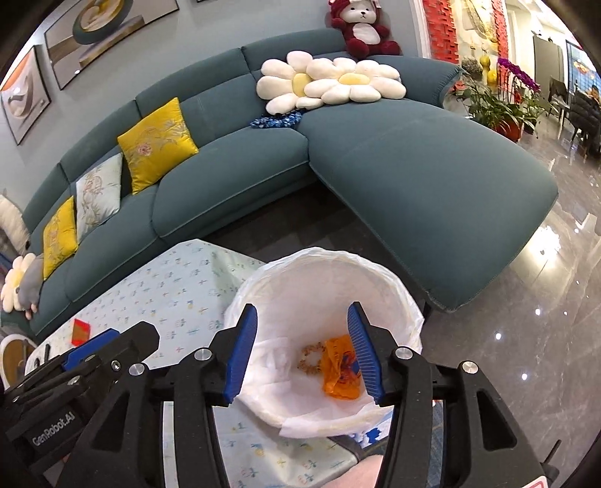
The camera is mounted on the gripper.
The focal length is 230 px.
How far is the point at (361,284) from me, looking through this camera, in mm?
357 millimetres

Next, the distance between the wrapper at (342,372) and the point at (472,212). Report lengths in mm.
445 millimetres

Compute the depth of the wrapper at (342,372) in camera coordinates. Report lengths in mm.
433 millimetres

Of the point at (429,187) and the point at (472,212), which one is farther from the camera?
the point at (429,187)

